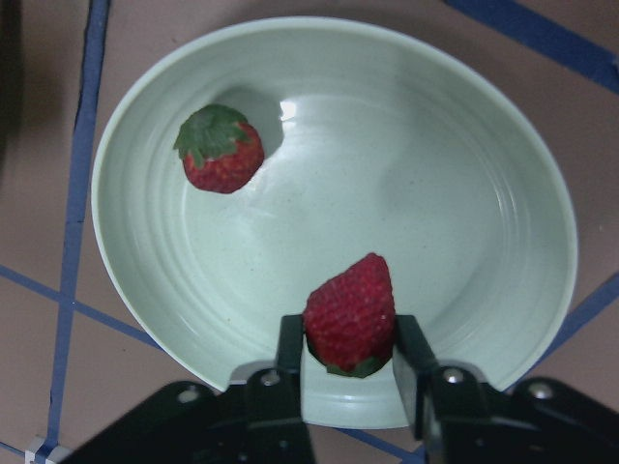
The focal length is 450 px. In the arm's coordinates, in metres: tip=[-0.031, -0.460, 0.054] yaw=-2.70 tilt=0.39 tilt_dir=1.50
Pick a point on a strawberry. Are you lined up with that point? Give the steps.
Strawberry: pixel (218, 145)
Spot straight below the gripper: (349, 340)
Gap right in the picture ≈ -0.051 m
Gap up in the picture ≈ 0.060 m
Picture right, in the arm's axes = (cos(yaw), sin(yaw)) = (cos(-2.70), sin(-2.70)) = (-0.904, -0.427)
Picture up, in the arm's axes = (-sin(yaw), cos(yaw)) = (0.427, -0.904)
Move = gap right × picture right + gap up × picture up = -0.051 × (-0.904, -0.427) + 0.060 × (0.427, -0.904) = (0.072, -0.032) m
Target = tip + move = (-0.031, -0.460) + (0.072, -0.032) = (0.041, -0.492) m
Length of the move = √(0.072² + (-0.032)²) = 0.079 m
Lined up (within 0.02 m)? 0.079 ≥ 0.02, so no
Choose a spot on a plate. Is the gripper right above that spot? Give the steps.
Plate: pixel (402, 159)
Spot straight below the gripper: (349, 340)
Gap right in the picture ≈ 0.012 m
Gap up in the picture ≈ 0.049 m
Picture right, in the arm's axes = (cos(yaw), sin(yaw)) = (cos(-2.70), sin(-2.70)) = (-0.904, -0.427)
Picture up, in the arm's axes = (-sin(yaw), cos(yaw)) = (0.427, -0.904)
Move = gap right × picture right + gap up × picture up = 0.012 × (-0.904, -0.427) + 0.049 × (0.427, -0.904) = (0.010, -0.049) m
Target = tip + move = (-0.031, -0.460) + (0.010, -0.049) = (-0.021, -0.509) m
Length of the move = √(0.010² + (-0.049)²) = 0.050 m
Lined up (within 0.02 m)? 0.050 ≥ 0.02, so no
